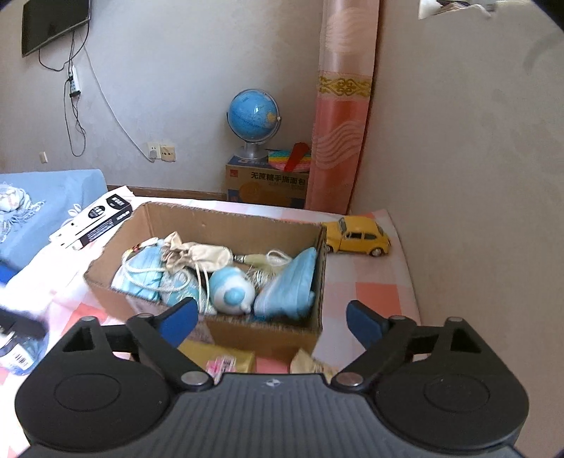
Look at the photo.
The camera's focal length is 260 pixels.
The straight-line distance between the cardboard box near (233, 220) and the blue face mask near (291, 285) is 11 cm.
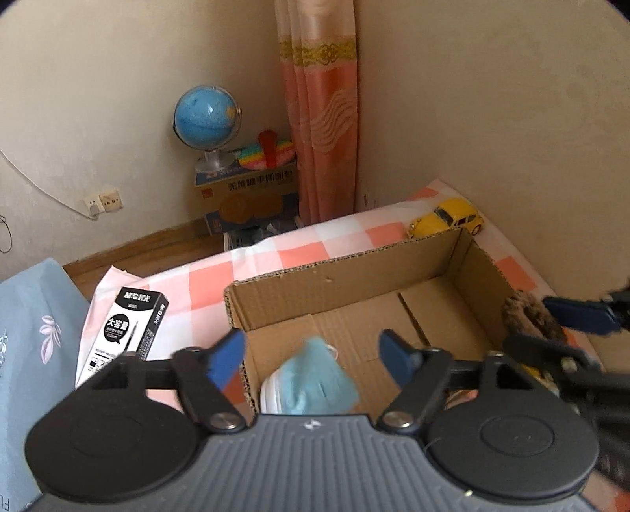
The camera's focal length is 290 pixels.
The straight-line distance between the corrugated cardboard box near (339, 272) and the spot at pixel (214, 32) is 95 cm.
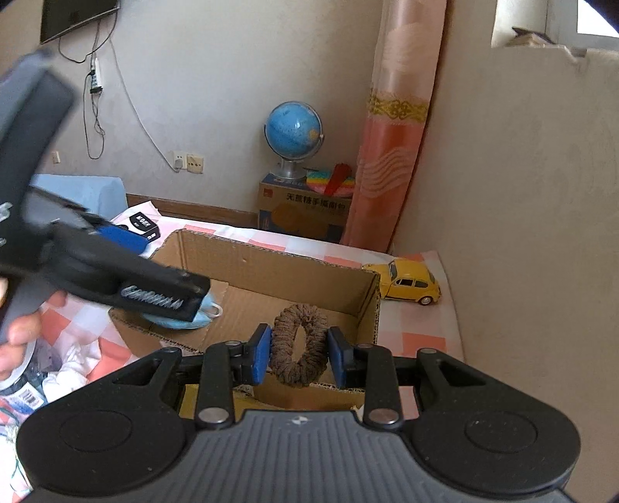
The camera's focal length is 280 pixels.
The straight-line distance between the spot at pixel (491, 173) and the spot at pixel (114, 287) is 41 cm.
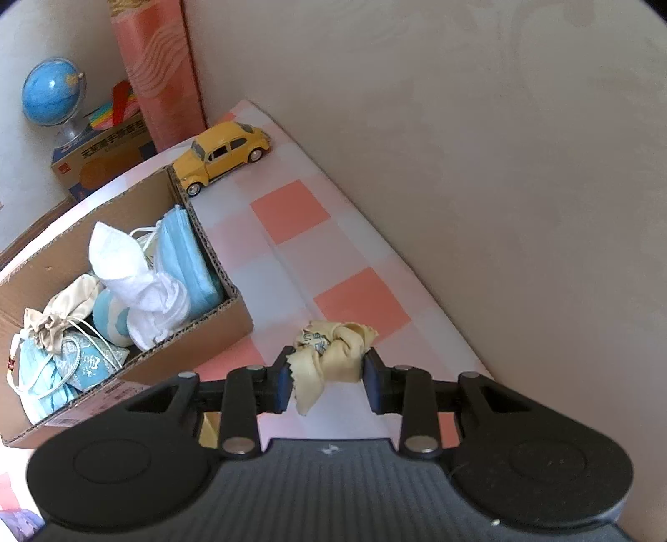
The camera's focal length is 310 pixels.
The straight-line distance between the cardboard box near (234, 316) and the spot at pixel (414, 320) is 14 cm.
